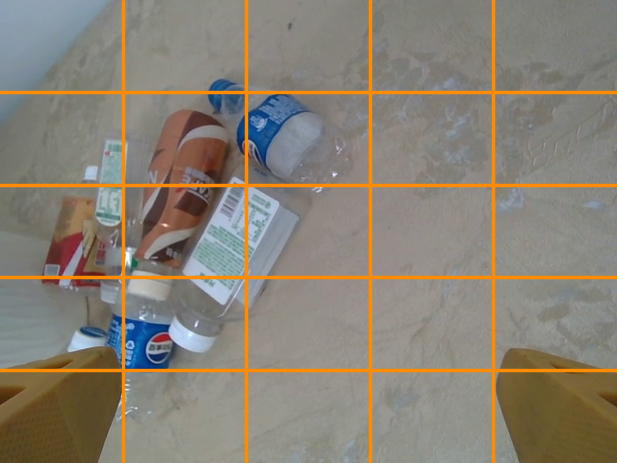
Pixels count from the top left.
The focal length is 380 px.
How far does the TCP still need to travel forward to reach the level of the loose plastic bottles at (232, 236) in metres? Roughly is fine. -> The approach depth from the fingertips to the loose plastic bottles at (232, 236) is about 0.20 metres.
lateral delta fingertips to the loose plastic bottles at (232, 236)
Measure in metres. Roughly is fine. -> The lateral offset of the loose plastic bottles at (232, 236) from the gripper fingertips is 0.06 metres left.
